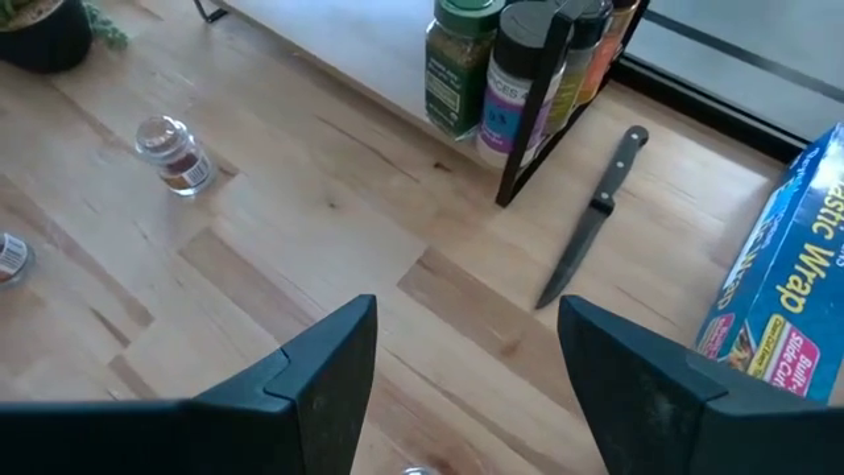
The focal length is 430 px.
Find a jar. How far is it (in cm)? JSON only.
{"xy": [168, 149], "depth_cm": 32.9}
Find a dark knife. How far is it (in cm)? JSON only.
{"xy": [602, 205], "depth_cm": 36.2}
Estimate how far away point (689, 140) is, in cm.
40.9
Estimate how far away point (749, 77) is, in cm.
160.1
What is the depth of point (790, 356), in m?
0.254
